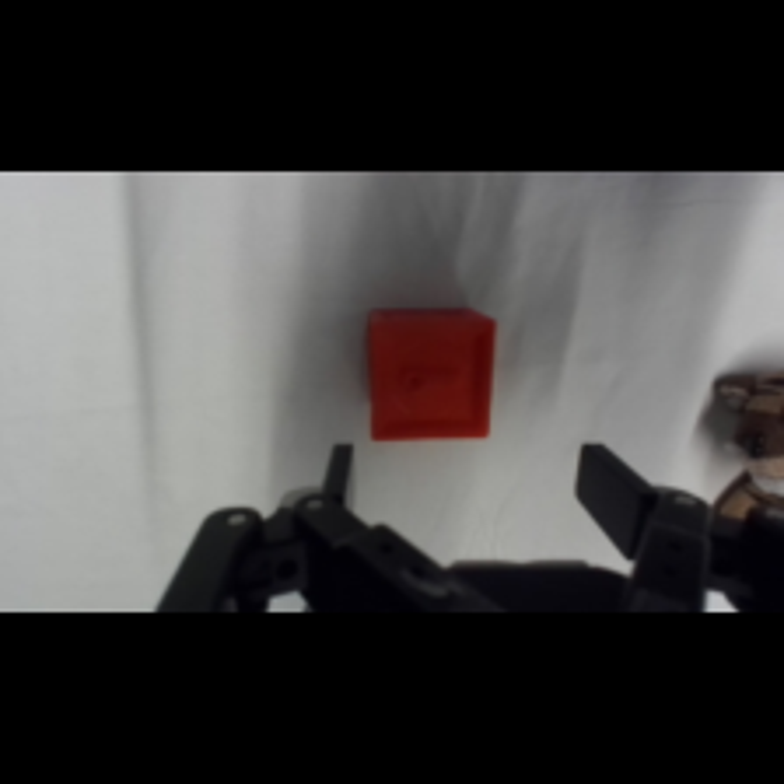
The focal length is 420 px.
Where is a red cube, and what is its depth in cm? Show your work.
Position in the image: (432, 372)
Edge pixels: (369, 374), (491, 374)
Size in the image = 491 − 369 = 122 px
True size ≈ 5.3 cm
Depth = focal length × true size ÷ size in the image = 420 × 5.3 ÷ 122 = 18.2 cm
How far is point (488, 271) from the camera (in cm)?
22.2
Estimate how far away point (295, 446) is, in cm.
24.8
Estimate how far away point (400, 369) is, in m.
0.181
